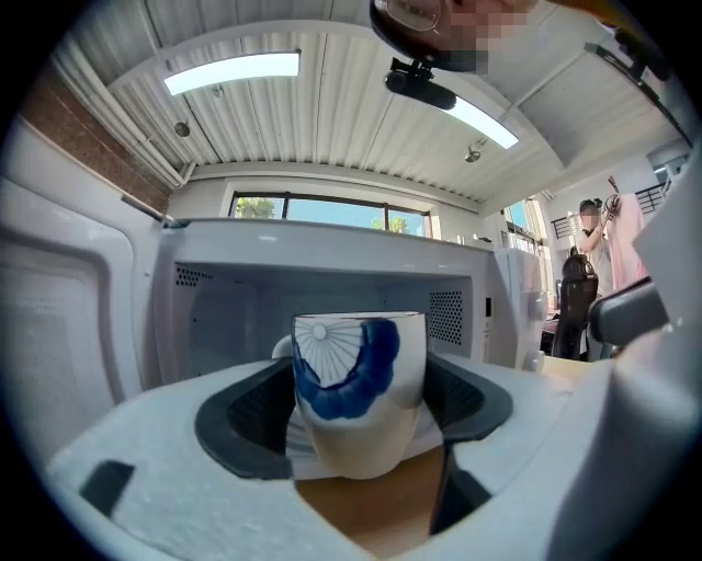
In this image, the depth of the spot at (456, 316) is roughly eighteen centimetres.
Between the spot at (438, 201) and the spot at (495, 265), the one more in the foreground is the spot at (495, 265).
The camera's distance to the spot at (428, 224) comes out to two hundred ninety-two centimetres.
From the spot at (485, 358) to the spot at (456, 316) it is seven centimetres.
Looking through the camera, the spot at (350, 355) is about seven centimetres away.
